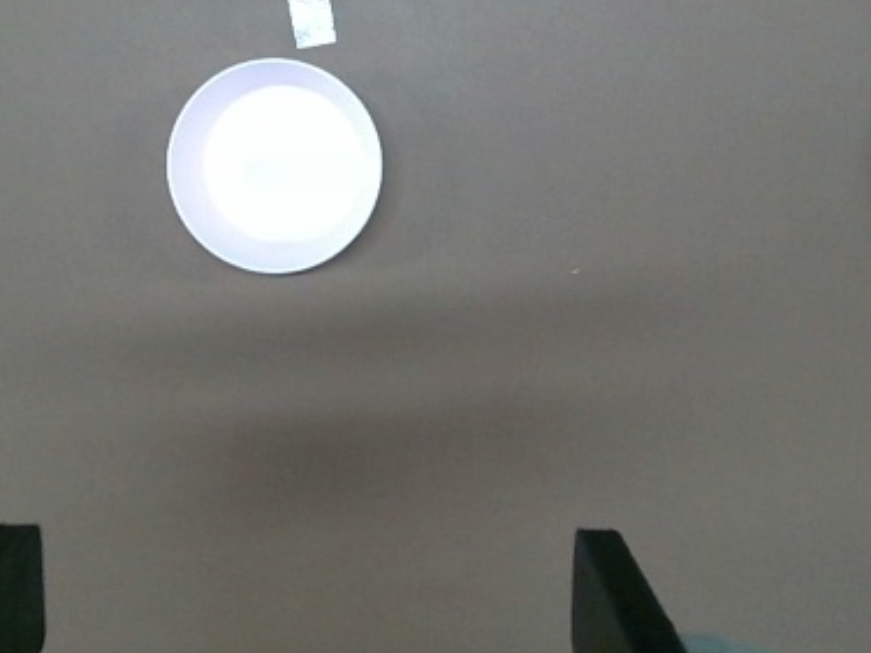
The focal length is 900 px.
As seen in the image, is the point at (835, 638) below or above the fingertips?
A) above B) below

B

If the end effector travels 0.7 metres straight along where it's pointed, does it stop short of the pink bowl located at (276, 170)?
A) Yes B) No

B

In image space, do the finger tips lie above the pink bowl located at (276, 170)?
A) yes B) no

B

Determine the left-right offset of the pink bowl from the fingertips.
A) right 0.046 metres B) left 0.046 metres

B

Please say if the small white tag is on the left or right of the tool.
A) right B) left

B

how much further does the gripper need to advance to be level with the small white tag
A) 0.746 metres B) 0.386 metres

B

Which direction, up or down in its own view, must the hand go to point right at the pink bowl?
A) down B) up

B

